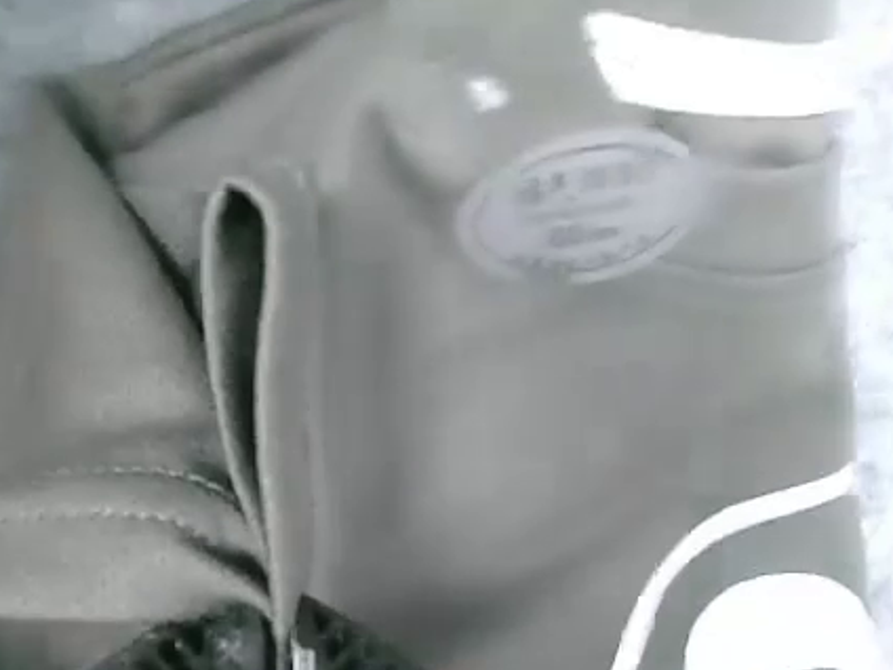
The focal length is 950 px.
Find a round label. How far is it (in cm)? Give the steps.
Position in the image: (571, 203)
Edges: (464, 250), (701, 171)
Apparent size = sqrt((701 - 464)^2 + (250 - 171)^2) = 250 px
True size: about 4.3 cm
Depth = focal length * true size / apparent size = 950 * 4.3 / 250 = 16.3 cm
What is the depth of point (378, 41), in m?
0.151
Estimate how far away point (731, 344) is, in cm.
17.6
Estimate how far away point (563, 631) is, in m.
0.181
